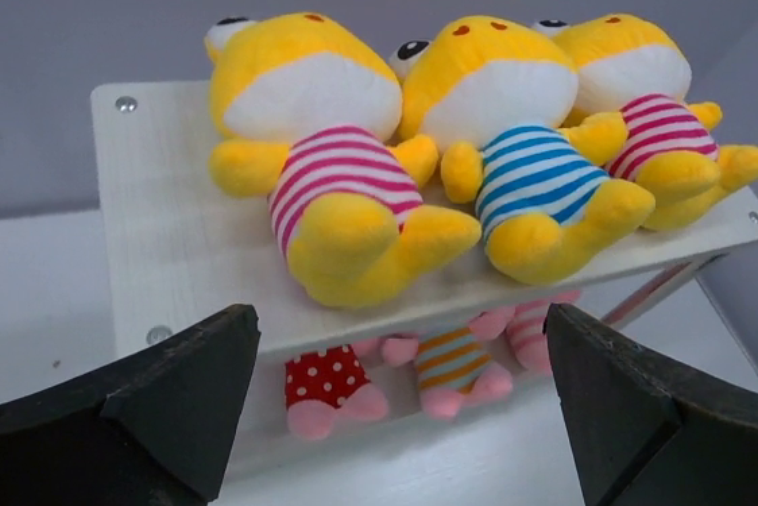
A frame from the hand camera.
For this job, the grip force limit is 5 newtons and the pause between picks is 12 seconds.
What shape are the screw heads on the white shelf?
The screw heads are round.
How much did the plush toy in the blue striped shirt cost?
The photo doesn't show what that toy cost, so I can't tell.
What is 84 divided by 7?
It's 12.
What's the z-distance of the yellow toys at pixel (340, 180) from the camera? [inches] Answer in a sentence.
Relative to the camera, the yellow toys at pixel (340, 180) sits at a depth of 9.9 in.
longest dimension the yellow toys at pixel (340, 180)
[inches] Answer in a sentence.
The estimate for the length of the yellow toys at pixel (340, 180) is 7.2 in.
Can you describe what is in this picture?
Yellow plush toys in striped shirts sit on the top of a white shelf, with more plush toys with pink feet on the level below and two dark gripper fingers in the foreground.
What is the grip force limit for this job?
5 newtons
